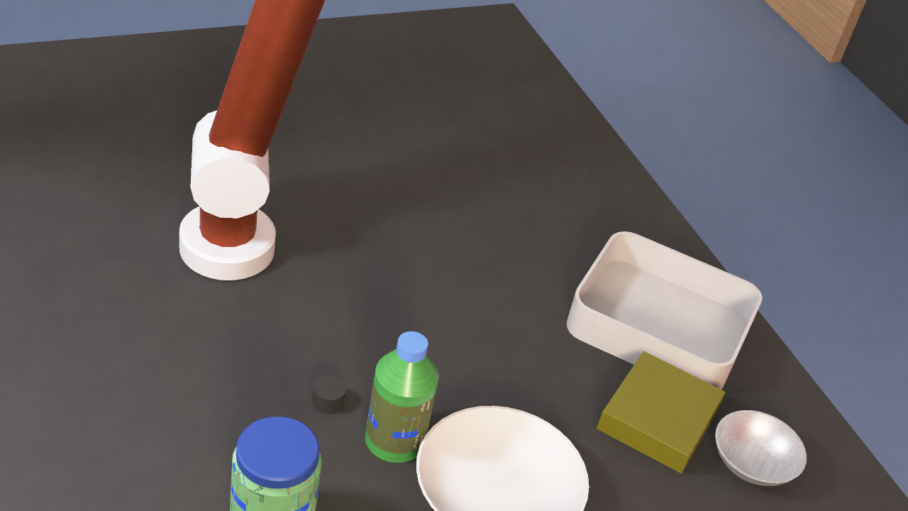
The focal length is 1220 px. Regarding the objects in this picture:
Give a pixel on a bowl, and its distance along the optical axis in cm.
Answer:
[760, 448], 136.6 cm

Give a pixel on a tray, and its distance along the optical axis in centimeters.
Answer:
(663, 308), 151.9 centimeters

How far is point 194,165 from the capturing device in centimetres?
136.0

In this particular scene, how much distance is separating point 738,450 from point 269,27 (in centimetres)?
68.5

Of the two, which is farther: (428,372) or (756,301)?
(756,301)

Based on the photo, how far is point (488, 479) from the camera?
1.275m

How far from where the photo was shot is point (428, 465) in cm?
125.5

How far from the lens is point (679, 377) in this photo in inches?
54.80

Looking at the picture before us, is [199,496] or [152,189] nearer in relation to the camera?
[199,496]

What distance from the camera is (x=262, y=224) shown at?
4.833ft

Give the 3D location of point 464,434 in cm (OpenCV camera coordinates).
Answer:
(1.2, 19.0, 129.9)

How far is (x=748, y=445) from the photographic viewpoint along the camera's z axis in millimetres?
1367

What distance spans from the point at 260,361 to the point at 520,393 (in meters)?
0.293

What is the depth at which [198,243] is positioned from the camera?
4.698 feet

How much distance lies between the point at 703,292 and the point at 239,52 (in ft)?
2.140

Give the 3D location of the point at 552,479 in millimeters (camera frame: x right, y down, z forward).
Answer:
(104, 234, 1280)

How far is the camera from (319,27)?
1889 millimetres

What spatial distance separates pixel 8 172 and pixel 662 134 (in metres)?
1.772

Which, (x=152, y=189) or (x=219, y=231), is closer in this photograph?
(x=219, y=231)
